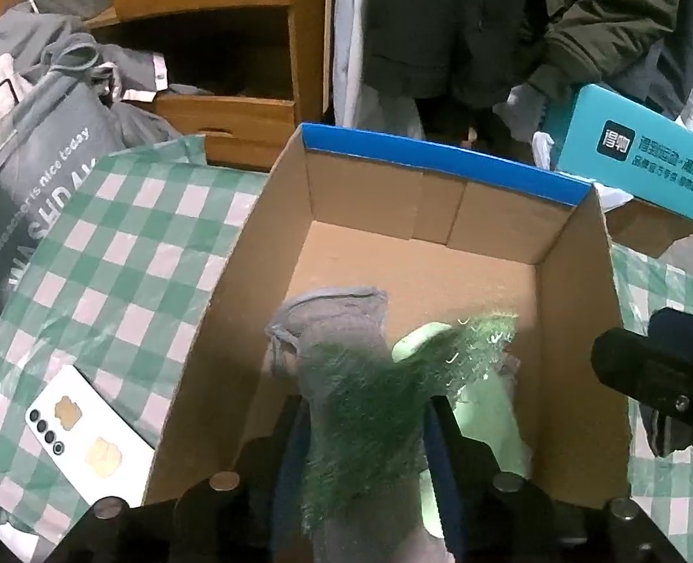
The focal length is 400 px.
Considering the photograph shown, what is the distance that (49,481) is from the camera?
0.236 meters

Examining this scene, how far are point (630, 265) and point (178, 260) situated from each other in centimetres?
44.7

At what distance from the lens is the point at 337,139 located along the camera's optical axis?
0.280 meters

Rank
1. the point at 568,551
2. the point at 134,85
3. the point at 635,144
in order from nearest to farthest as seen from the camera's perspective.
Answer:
the point at 568,551 < the point at 635,144 < the point at 134,85

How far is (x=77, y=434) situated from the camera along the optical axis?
25.8 cm

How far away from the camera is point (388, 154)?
0.915 feet

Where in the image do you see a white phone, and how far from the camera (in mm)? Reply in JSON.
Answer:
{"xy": [89, 444], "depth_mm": 255}

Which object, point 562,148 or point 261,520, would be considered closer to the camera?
point 261,520

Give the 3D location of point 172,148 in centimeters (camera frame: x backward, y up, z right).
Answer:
(-48.6, 18.3, -23.7)

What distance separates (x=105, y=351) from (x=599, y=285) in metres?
0.395

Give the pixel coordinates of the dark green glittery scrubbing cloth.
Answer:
(373, 418)

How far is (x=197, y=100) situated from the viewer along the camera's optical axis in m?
0.754

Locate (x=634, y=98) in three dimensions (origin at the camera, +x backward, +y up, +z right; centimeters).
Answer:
(-43.2, 27.9, 41.9)

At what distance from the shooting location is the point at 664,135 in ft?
1.325

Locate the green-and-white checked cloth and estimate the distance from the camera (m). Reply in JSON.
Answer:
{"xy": [105, 281], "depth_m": 0.345}

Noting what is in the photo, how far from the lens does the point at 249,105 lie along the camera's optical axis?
0.738 meters

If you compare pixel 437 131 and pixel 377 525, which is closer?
pixel 377 525

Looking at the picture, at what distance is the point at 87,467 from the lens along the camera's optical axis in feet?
0.800

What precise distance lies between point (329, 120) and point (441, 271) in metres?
0.559

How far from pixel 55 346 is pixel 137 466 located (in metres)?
0.152
